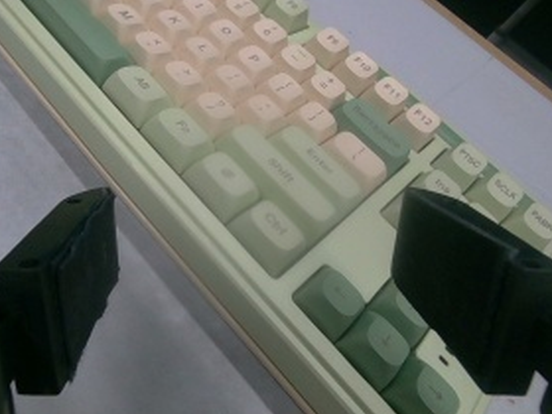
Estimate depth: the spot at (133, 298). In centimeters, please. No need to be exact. about 13 centimeters
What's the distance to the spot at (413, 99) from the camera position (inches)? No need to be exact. about 9 inches
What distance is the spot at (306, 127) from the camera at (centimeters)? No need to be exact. about 18 centimeters
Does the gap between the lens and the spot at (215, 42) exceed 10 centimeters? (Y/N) Y
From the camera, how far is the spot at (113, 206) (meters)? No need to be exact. about 0.09 meters
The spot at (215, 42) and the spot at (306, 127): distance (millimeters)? about 56 millimeters
